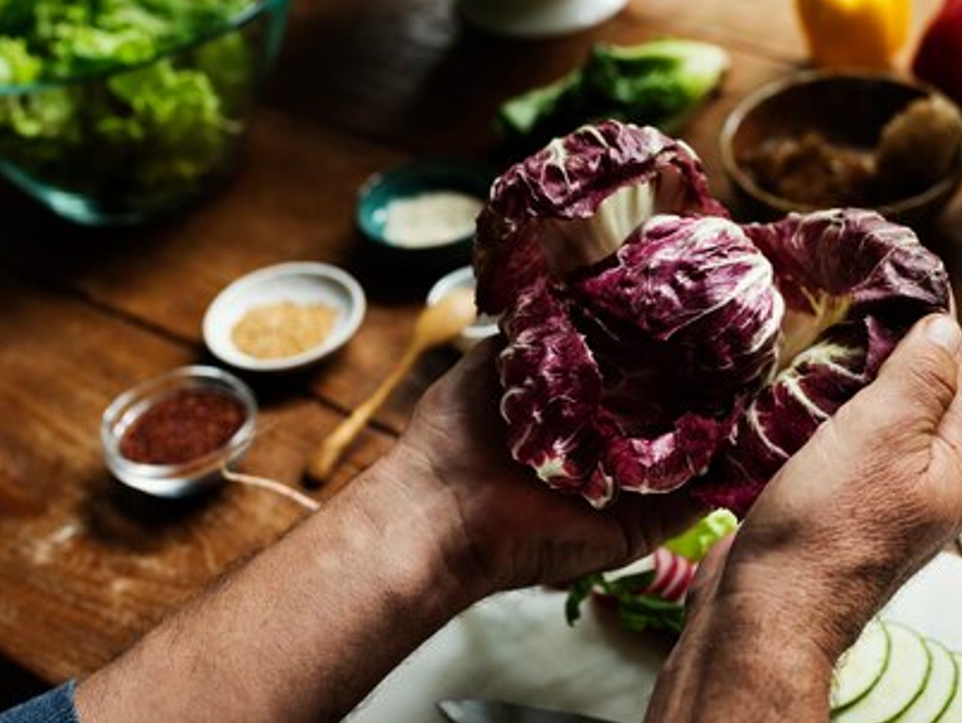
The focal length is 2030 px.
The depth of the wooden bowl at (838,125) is 4.2 feet.
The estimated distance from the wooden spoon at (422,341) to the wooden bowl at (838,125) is 1.0 feet.
